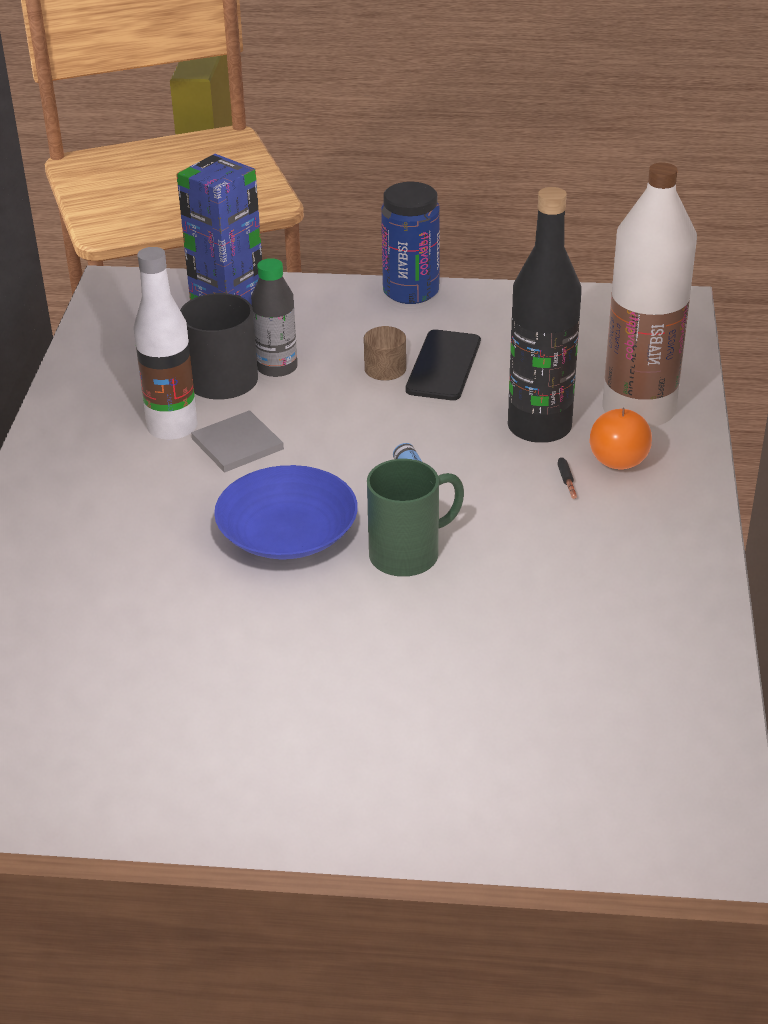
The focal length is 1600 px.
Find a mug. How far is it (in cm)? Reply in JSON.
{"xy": [221, 350], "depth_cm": 189.5}
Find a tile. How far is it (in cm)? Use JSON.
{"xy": [237, 441], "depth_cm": 185.4}
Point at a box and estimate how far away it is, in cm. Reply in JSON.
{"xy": [220, 227], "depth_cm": 196.1}
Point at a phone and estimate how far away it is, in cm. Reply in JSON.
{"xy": [443, 365], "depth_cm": 197.4}
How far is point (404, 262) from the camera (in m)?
2.058
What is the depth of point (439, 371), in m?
1.964
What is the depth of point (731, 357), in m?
3.447
